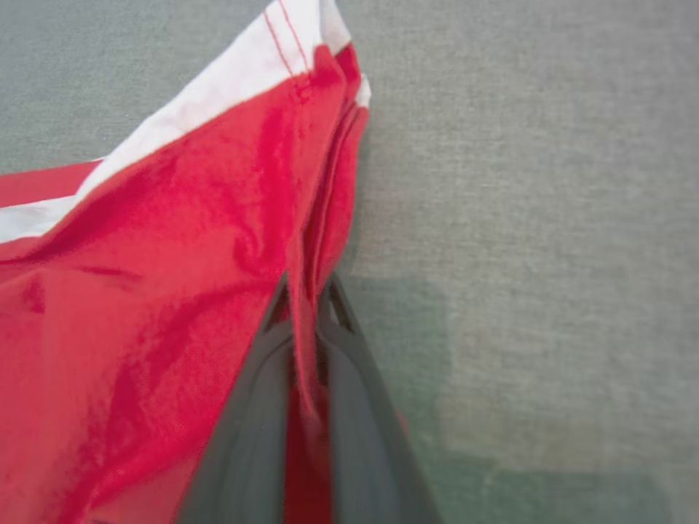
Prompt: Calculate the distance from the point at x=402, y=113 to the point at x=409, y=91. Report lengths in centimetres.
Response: 1.1 centimetres.

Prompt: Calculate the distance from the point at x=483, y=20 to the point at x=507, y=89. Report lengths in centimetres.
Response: 3.8 centimetres.

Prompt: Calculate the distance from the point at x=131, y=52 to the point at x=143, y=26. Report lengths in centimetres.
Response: 2.0 centimetres.

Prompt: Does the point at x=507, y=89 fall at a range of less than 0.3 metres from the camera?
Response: Yes.

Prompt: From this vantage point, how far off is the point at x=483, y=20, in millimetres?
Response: 152 millimetres.

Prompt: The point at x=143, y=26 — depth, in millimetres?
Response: 185 millimetres.

